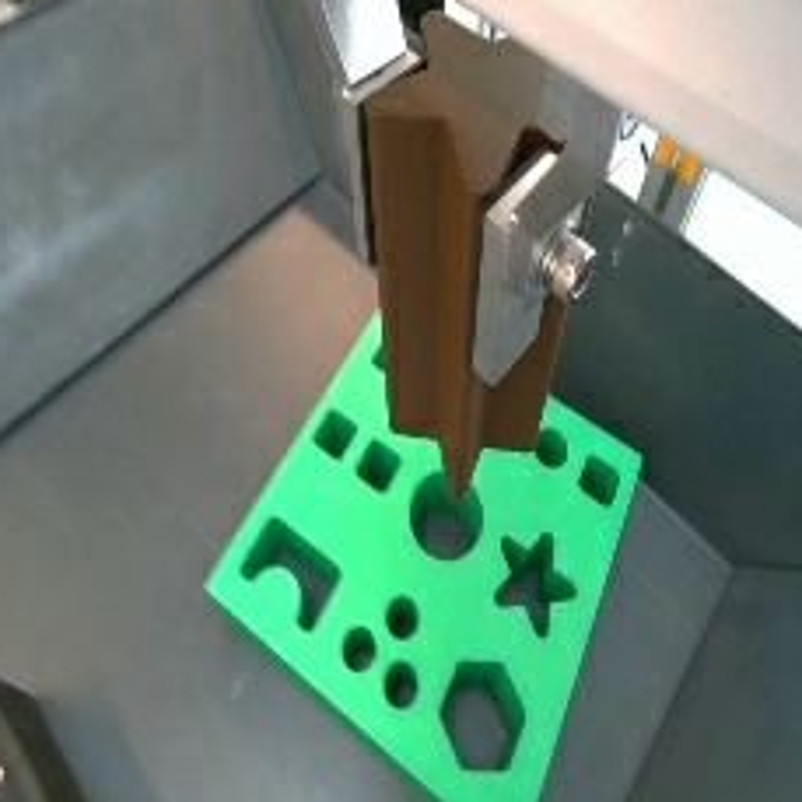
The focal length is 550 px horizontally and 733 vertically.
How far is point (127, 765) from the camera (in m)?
0.361
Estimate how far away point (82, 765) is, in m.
0.360
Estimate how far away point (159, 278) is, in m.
0.518
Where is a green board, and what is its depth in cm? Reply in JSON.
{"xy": [355, 565], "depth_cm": 37.2}
